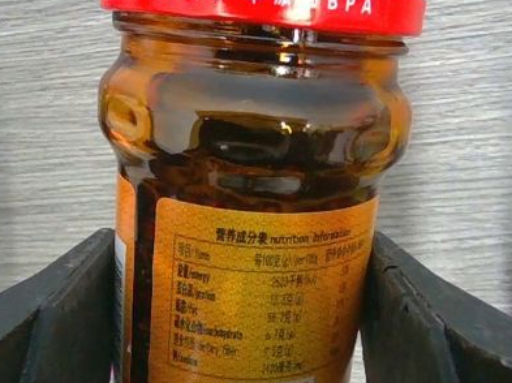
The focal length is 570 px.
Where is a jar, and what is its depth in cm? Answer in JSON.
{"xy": [254, 107], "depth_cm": 9.1}
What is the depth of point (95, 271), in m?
0.119
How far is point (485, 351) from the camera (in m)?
0.071
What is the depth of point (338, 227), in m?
0.103
